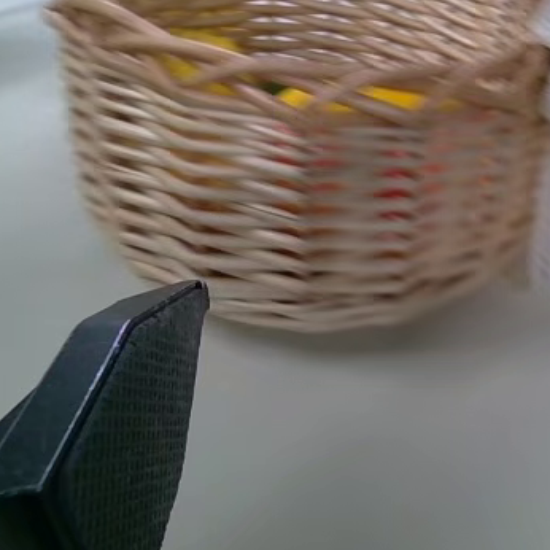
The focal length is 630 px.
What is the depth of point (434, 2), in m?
0.297
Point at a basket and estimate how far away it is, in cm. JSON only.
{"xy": [382, 194], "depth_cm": 18.3}
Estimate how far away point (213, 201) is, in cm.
18.5
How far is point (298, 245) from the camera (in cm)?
18.6
